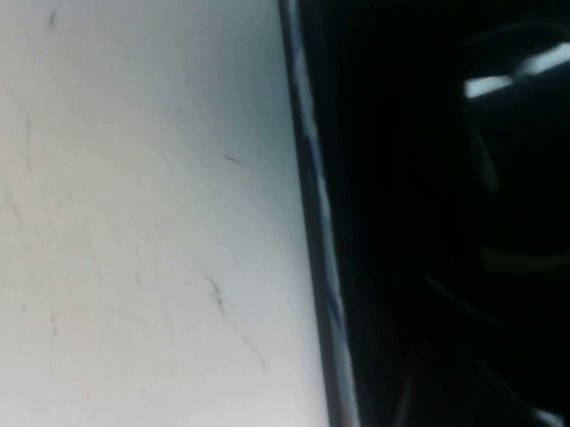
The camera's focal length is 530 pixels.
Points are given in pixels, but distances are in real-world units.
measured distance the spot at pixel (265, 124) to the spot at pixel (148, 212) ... 3.5 cm
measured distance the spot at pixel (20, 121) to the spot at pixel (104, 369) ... 6.4 cm
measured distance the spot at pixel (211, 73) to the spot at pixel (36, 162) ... 4.7 cm
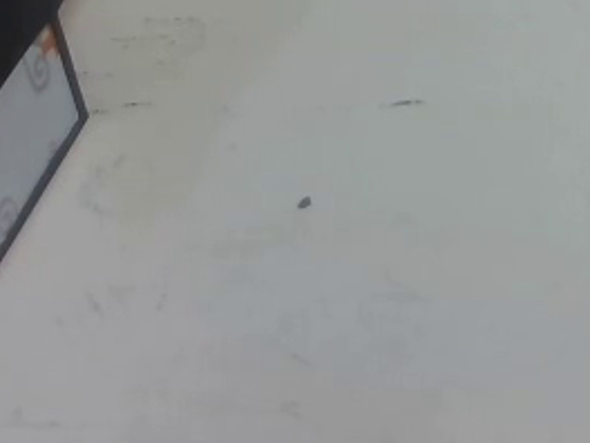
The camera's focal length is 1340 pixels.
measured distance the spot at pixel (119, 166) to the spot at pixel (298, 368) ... 9.4 cm
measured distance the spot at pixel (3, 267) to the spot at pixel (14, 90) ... 4.5 cm
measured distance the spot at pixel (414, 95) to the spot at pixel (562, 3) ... 6.1 cm
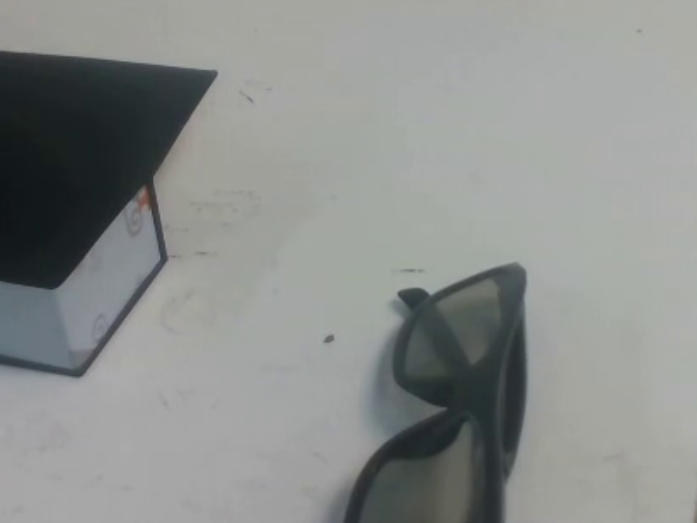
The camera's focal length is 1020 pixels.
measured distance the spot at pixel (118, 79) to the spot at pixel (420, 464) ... 20.7 cm
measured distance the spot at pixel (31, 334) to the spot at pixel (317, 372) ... 9.2 cm
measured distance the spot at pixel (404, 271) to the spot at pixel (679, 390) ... 10.8 cm
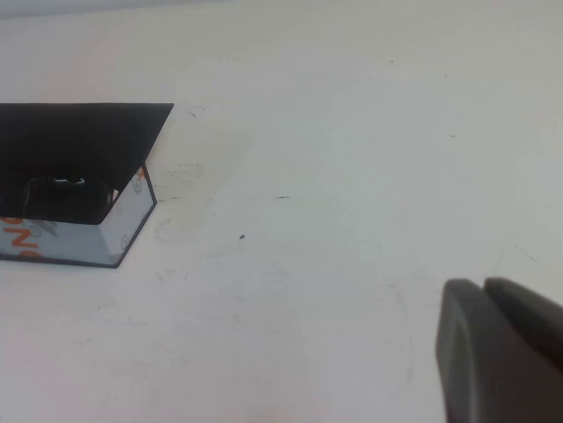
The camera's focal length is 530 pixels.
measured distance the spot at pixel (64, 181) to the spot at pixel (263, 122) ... 18.0 cm
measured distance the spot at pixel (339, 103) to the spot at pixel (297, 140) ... 6.8 cm
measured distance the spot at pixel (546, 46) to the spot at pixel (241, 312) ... 42.3 cm
